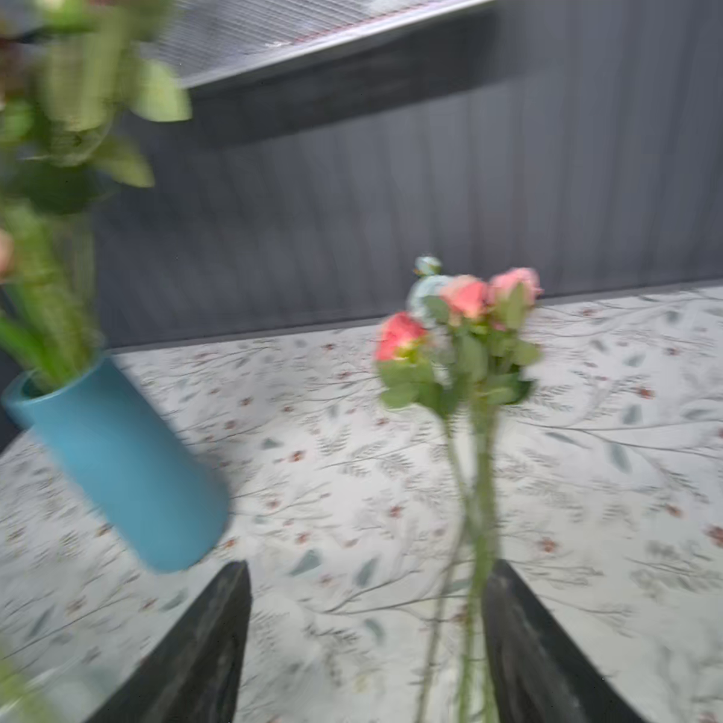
Operator: My fingers vs the blue vase at <115, 445>: how far apart, left to right (millimetres)? Just the number. Use signs: + is left.
Robot: +199
Operator: My fingers vs the leaf at <159, 103>: how far apart, left to right (millimetres)? Just the number. Use signs: + is left.
Robot: +139
Operator: I need the approach-axis distance from the fingertips to the blue vase at <115, 445>. Give it in millimetres. Just the number.
Robot: 197
Operator: How far ahead of the fingertips is the leaf at <159, 103>, measured along the gripper's pointing direction (millimetres)? Just the number.
Robot: 259
